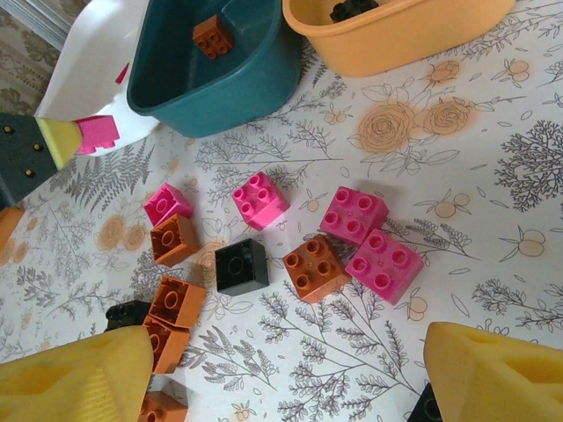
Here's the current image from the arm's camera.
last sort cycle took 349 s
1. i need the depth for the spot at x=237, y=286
23.1 cm.
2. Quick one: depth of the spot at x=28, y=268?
41.3 cm.
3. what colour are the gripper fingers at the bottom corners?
yellow
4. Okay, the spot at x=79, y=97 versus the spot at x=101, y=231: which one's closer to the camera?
The spot at x=101, y=231.
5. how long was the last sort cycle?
349 s
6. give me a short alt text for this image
Toy building bricks scattered on a floral-patterned tablecloth near some plastic containers.
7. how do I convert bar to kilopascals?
Multiply the value in bar by 100 to get kilopascals.
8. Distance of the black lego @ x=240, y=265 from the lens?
23.9 cm.
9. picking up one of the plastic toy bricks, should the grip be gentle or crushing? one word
Gentle
